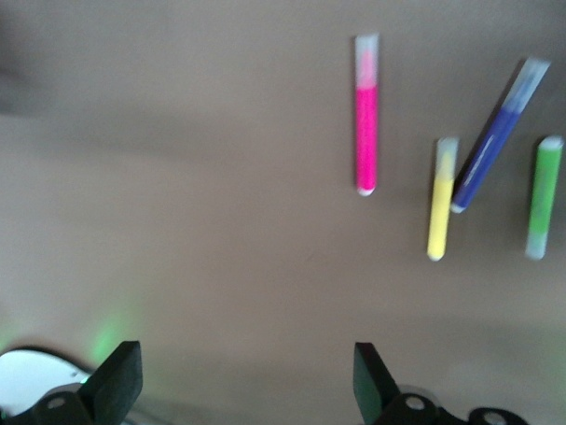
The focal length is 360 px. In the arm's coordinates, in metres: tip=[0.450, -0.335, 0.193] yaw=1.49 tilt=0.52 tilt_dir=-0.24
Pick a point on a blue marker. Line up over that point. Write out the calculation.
Blue marker: pixel (533, 69)
Where the gripper would land: (277, 168)
Offset right in the image ≈ 0.187 m
Offset up in the image ≈ 0.088 m
Image right, in the arm's axes = (cos(yaw), sin(yaw)) = (cos(1.49), sin(1.49)) = (0.081, 0.997)
Image up, in the arm's axes = (-sin(yaw), cos(yaw)) = (-0.997, 0.081)
Move = offset right × image right + offset up × image up = 0.187 × (0.081, 0.997) + 0.088 × (-0.997, 0.081) = (-0.073, 0.194) m
New position = tip + move = (0.450, -0.335) + (-0.073, 0.194) = (0.377, -0.141) m
Length of the move = √((-0.073)² + 0.194²) = 0.207 m
Lined up before moving (within 0.02 m)? 0.207 ≥ 0.02, so no
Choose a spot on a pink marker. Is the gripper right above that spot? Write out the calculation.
Pink marker: pixel (365, 44)
Where the gripper would land: (277, 168)
Offset right in the image ≈ 0.065 m
Offset up in the image ≈ 0.105 m
Image right, in the arm's axes = (cos(yaw), sin(yaw)) = (cos(1.49), sin(1.49)) = (0.081, 0.997)
Image up, in the arm's axes = (-sin(yaw), cos(yaw)) = (-0.997, 0.081)
Move = offset right × image right + offset up × image up = 0.065 × (0.081, 0.997) + 0.105 × (-0.997, 0.081) = (-0.099, 0.073) m
New position = tip + move = (0.450, -0.335) + (-0.099, 0.073) = (0.351, -0.262) m
Length of the move = √((-0.099)² + 0.073²) = 0.123 m
Lined up (within 0.02 m)? 0.123 ≥ 0.02, so no
